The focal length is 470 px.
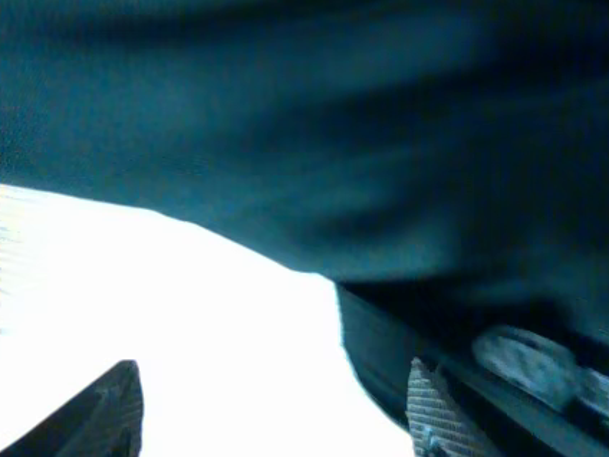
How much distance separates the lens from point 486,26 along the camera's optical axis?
150mm

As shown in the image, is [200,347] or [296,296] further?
[200,347]

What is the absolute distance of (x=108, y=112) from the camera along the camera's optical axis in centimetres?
17.5

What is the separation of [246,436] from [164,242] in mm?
137

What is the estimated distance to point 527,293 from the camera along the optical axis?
19.6 cm

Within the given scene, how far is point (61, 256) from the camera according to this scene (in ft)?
0.714

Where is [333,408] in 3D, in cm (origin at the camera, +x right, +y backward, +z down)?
(1.5, -25.2, 9.7)

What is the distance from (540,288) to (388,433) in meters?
0.119

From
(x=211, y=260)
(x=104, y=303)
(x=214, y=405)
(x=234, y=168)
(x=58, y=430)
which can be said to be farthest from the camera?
(x=214, y=405)

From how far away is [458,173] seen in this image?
17.4cm

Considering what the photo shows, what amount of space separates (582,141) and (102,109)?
175mm

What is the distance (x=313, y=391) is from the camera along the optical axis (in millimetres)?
247

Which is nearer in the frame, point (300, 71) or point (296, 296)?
point (300, 71)

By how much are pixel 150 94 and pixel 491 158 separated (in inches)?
5.00

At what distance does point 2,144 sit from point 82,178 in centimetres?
3.6

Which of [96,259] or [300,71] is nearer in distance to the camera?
[300,71]

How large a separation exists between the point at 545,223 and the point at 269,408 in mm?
168

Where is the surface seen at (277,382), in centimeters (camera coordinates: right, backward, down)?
(-1.4, -24.6, 8.2)

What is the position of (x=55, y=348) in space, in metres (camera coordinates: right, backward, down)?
(-0.139, -0.251, 0.067)

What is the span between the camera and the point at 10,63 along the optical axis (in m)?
0.170

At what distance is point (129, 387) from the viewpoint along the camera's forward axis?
0.283 feet

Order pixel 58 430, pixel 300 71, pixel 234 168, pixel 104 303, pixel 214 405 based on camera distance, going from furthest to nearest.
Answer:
1. pixel 214 405
2. pixel 104 303
3. pixel 234 168
4. pixel 300 71
5. pixel 58 430

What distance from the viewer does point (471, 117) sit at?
0.165m
